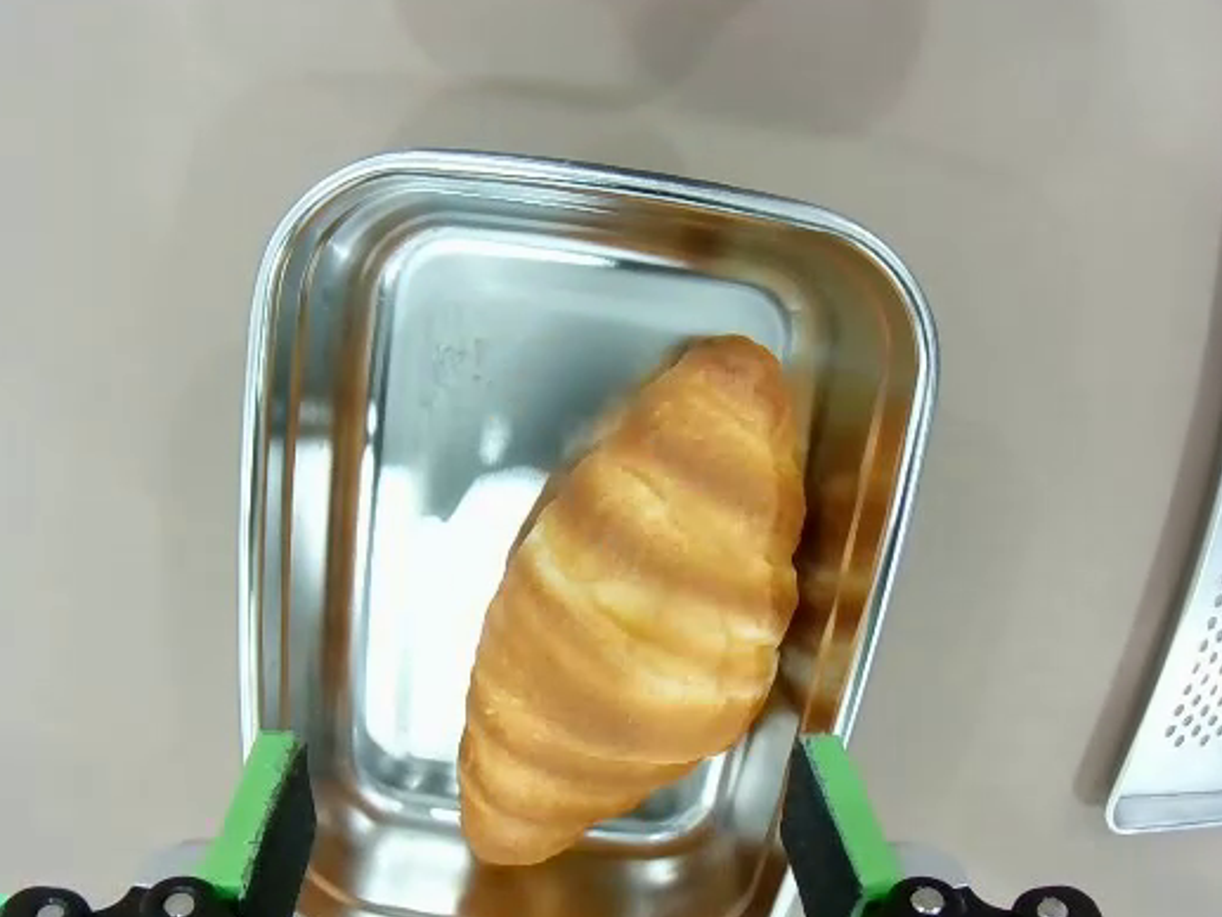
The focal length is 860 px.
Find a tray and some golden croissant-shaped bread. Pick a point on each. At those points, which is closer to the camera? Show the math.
Tray: pixel (457, 306), depth: about 19.9 cm
Golden croissant-shaped bread: pixel (646, 599), depth: about 17.6 cm
Depths: 17.6 < 19.9
Closer: golden croissant-shaped bread
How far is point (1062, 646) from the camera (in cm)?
22.6
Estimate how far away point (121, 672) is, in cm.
23.5
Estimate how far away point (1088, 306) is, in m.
0.20
